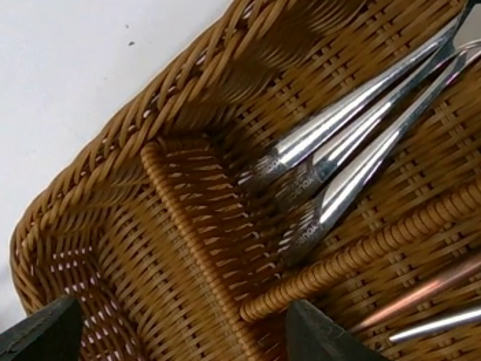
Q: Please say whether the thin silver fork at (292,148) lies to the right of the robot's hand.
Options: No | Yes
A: Yes
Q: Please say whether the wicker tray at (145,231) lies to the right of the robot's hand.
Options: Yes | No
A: No
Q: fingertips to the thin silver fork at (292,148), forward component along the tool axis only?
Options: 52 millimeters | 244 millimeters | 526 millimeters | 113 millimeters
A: 113 millimeters
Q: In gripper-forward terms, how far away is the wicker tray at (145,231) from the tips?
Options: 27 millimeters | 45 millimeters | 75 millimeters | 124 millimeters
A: 124 millimeters
